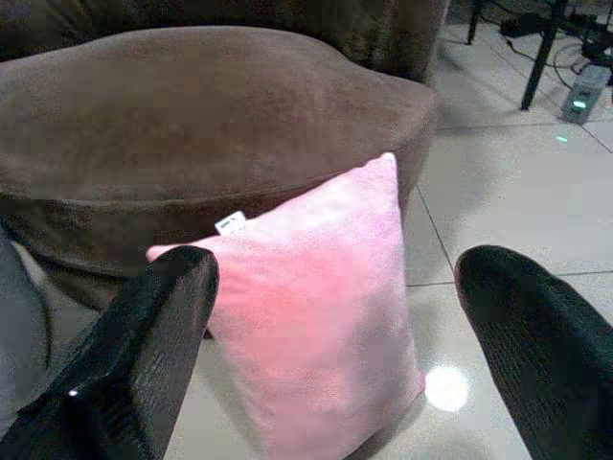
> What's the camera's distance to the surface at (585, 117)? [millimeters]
1190
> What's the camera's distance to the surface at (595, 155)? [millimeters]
1072
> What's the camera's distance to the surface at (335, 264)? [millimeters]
416
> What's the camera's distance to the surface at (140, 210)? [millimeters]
458
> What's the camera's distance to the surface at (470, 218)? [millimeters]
917
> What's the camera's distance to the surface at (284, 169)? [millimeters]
459
